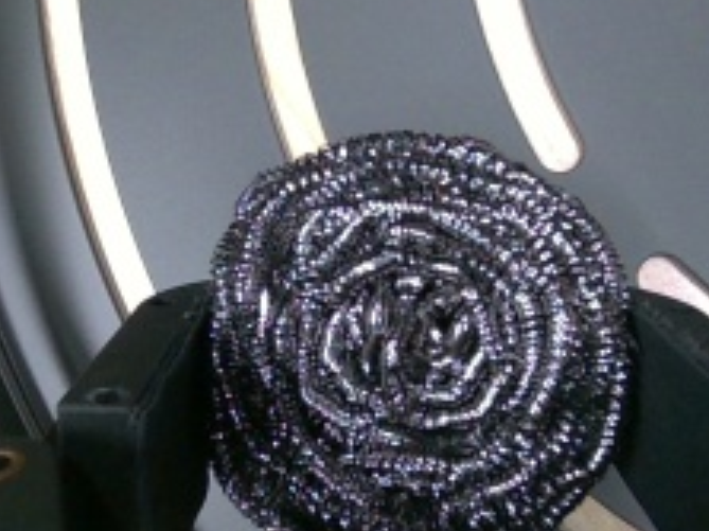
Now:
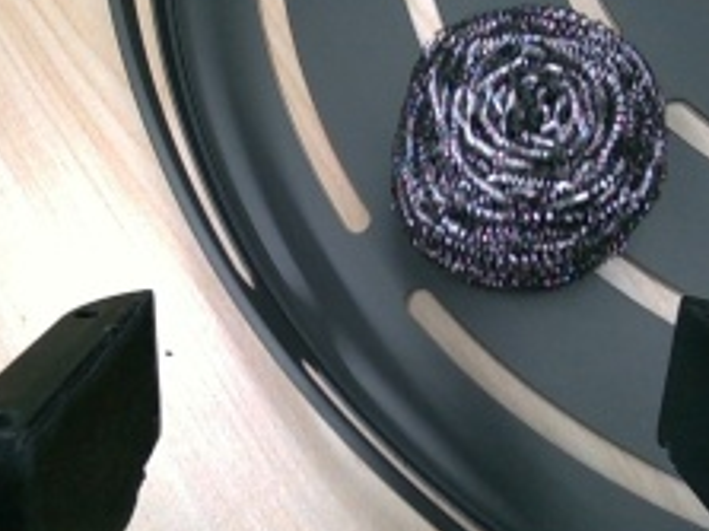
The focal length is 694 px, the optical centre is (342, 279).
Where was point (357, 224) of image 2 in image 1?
hidden
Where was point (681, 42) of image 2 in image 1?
[670, 164]
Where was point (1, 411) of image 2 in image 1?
on the gripper
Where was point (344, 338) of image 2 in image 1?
out of view
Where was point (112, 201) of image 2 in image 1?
out of view
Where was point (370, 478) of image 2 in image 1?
out of view
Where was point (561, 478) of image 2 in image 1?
out of view
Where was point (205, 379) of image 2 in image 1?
out of view
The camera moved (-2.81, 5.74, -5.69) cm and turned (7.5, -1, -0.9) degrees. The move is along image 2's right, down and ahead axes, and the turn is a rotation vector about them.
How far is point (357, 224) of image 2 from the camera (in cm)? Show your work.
In image 1: hidden, so can't triangulate
Estimated depth ≈ 18.3 cm
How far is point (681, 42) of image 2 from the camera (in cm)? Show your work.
In image 1: (670, 164)
Lens distortion: small
Without the rotation = (670, 164) rotated by (-7.5, 1, 0.9) degrees = (682, 261)
Disparity in y = 261 − 42 = 219 px
Pixels from centre = 261 − 279 = -18 px
Depth = (focal length × move down − pixels from centre × move ahead) ÷ disparity = (694 × 5.74 − (-18) × (-5.69)) ÷ 219 = (3983.56 − 102.42) ÷ 219 = 3881.14 ÷ 219 = 17.7 cm
